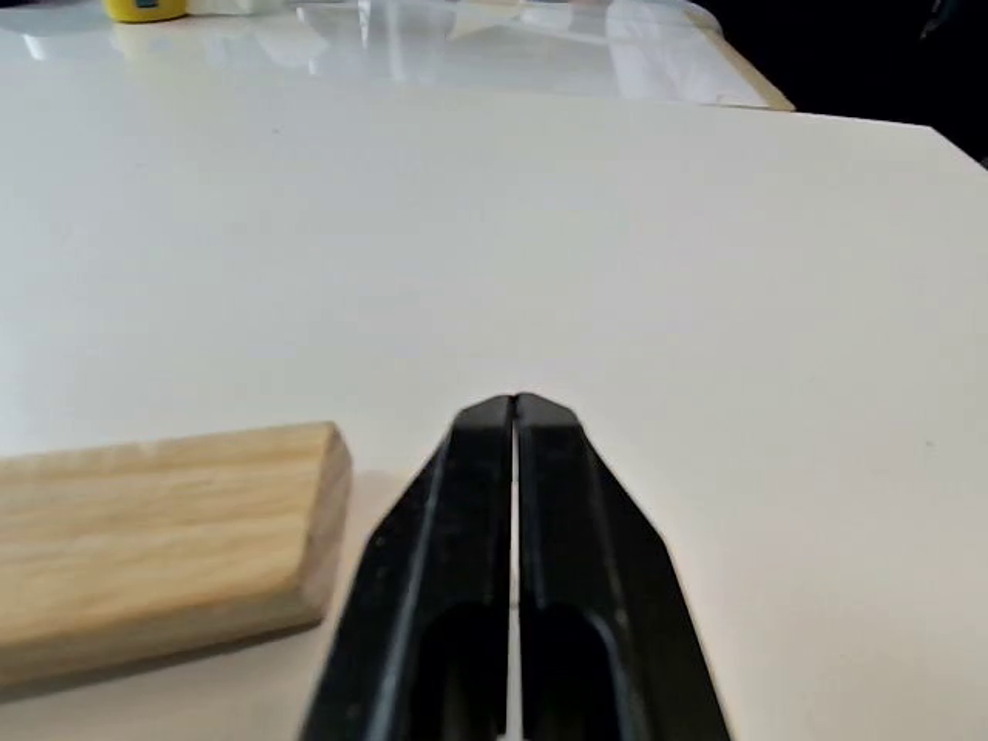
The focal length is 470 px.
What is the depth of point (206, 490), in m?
0.095
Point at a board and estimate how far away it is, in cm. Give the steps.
Location: (170, 547)
Endpoints: (160, 442), (184, 650)
Span in the image = sqrt((184 - 160)**2 + (650 - 442)**2) = 209 px
Actual span ~ 4.2 cm
Distance from the camera = focal length * actual span / span in the image = 470 * 4.2 / 209 = 9.4 cm
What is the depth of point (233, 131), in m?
0.242
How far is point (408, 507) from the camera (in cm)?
6.7
